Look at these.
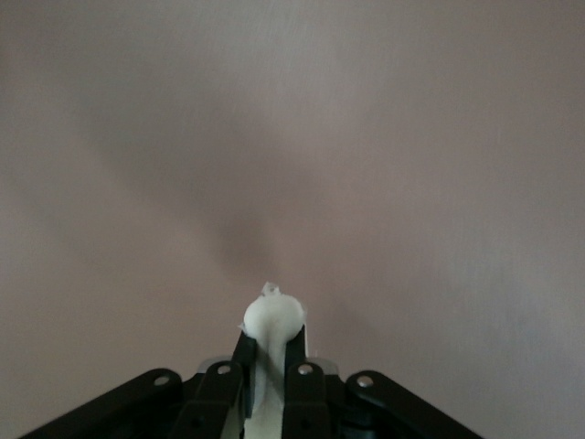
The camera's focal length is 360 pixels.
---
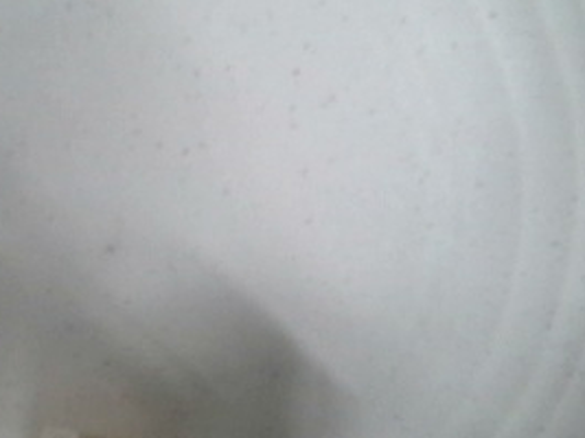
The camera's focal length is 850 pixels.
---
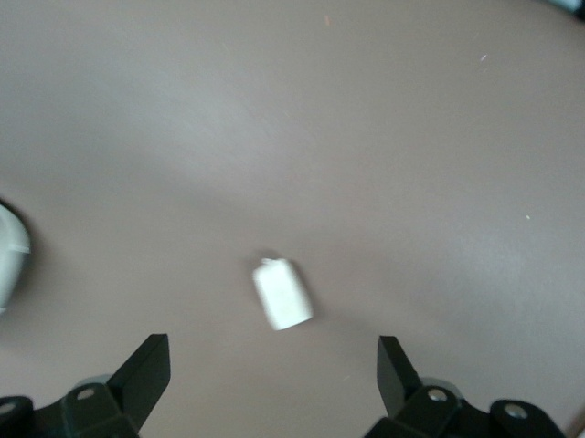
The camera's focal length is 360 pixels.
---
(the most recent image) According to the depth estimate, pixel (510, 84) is 332 mm from the camera.
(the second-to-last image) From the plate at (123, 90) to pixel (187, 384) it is 56 mm.
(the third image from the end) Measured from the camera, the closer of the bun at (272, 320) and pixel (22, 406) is the bun at (272, 320).
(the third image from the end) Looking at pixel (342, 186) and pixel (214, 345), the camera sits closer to pixel (342, 186).
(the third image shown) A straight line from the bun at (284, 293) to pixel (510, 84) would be 299 mm long.
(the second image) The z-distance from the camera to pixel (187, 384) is 159 mm.
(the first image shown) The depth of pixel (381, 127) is 219 mm.
